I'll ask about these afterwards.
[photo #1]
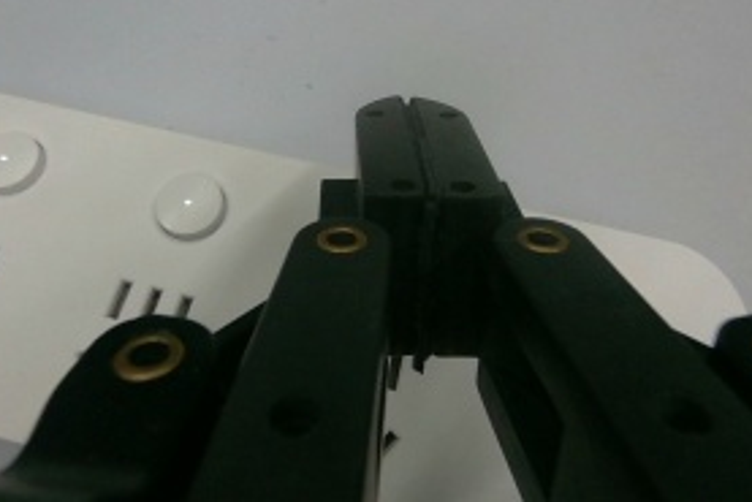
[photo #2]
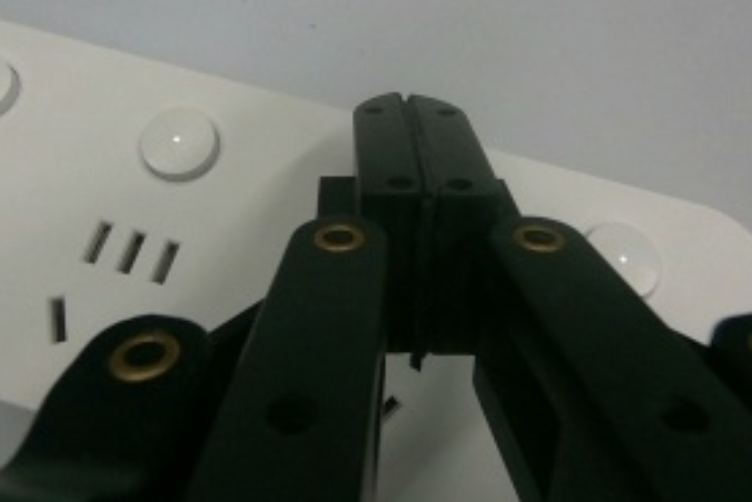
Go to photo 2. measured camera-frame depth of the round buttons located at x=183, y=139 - 11 cm
